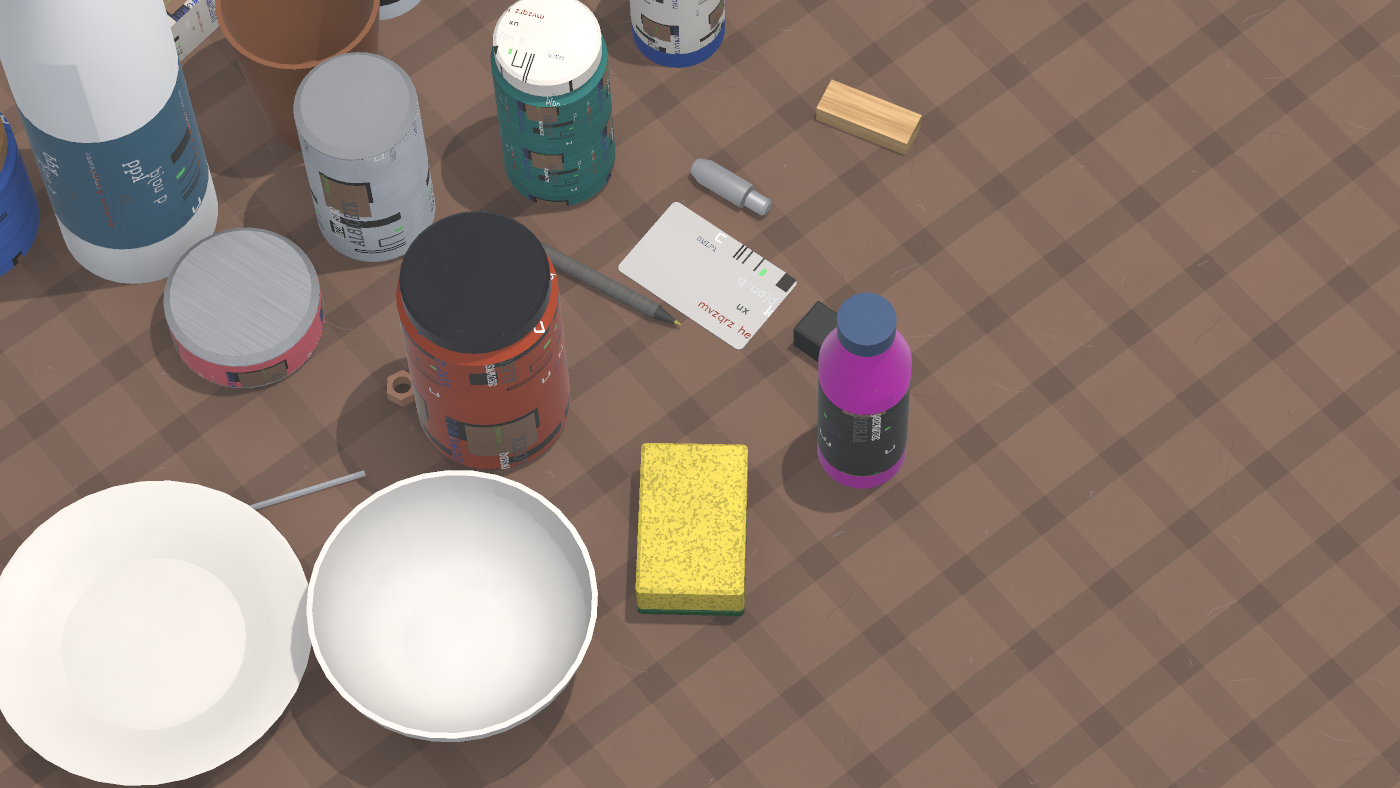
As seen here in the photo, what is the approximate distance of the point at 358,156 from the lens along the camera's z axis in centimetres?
201.1

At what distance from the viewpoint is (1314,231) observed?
2.12 metres

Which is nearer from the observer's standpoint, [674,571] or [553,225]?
[674,571]

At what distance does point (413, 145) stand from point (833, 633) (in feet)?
1.12

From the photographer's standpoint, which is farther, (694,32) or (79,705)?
(694,32)

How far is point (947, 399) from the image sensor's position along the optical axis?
6.803 ft

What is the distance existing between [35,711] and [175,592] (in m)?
0.10

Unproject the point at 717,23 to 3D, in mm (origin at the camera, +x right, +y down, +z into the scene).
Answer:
(10, -209, 2151)

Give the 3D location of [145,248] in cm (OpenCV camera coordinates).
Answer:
(-30.2, -7.9, 208.2)

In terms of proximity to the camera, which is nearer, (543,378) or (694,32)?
(543,378)

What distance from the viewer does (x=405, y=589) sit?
202.4cm

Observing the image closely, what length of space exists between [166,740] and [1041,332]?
0.52m

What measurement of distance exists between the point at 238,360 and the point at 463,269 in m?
0.17

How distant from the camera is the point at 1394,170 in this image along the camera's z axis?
2131 millimetres

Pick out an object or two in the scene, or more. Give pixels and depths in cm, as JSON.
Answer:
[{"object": "bowl", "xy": [452, 605], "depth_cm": 202.1}, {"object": "card", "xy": [707, 275], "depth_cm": 211.0}]

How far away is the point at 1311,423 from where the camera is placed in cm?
206.3

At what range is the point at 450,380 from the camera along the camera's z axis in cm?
196.3

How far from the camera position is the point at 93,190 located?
6.634ft
